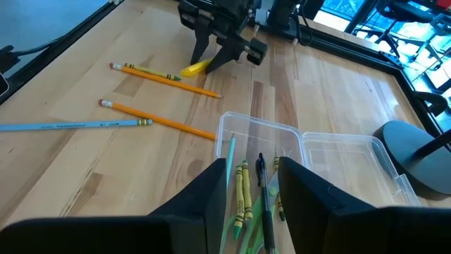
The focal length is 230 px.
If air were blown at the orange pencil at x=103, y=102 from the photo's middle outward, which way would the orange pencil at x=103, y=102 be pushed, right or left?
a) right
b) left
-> b) left
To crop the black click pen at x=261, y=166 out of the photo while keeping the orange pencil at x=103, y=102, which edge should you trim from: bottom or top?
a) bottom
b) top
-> a) bottom
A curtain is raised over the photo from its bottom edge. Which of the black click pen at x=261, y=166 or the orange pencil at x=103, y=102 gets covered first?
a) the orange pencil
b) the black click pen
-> b) the black click pen
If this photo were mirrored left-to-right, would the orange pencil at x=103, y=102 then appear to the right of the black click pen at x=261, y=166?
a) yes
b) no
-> a) yes
